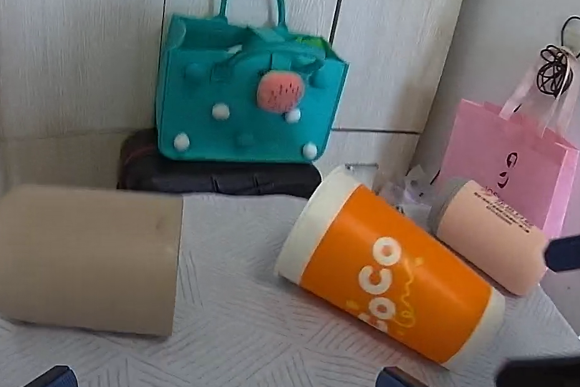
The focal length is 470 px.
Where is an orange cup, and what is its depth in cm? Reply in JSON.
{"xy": [394, 286], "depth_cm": 24.4}
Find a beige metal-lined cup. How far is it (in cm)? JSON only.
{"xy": [85, 261], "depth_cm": 21.1}
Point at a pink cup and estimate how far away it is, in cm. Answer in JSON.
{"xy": [491, 236], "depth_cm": 33.3}
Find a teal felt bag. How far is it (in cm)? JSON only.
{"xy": [247, 108], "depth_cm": 68.4}
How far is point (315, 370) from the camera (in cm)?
25.6
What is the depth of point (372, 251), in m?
0.245
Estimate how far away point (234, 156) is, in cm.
75.4
